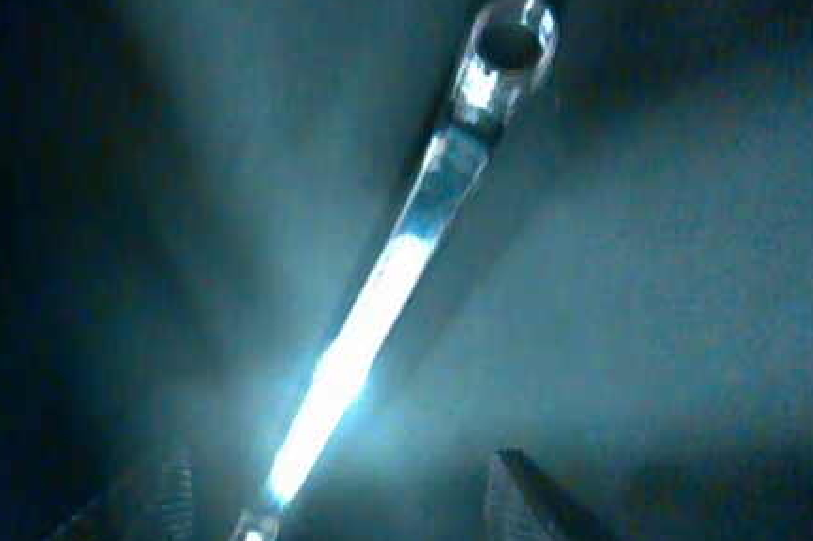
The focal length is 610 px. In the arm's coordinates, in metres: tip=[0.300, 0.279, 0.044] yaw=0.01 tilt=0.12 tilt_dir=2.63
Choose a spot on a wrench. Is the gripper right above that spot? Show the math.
Wrench: at (398, 257)
Spot straight below the gripper: (357, 347)
Error right in the picture: about 0.008 m
Error up in the picture: about 0.022 m
Picture right, in the arm's axes = (cos(yaw), sin(yaw)) = (cos(0.01), sin(0.01)) = (1.000, 0.010)
Picture up, in the arm's axes = (-sin(yaw), cos(yaw)) = (-0.010, 1.000)
Move = error right * picture right + error up * picture up = 0.008 * (1.000, 0.010) + 0.022 * (-0.010, 1.000) = (0.008, 0.022) m
New position = tip + move = (0.300, 0.279) + (0.008, 0.022) = (0.308, 0.301) m
Distance to move = sqrt(0.008^2 + 0.022^2) = 0.023 m
Lined up (within 0.02 m)? 0.023 >= 0.02, so no
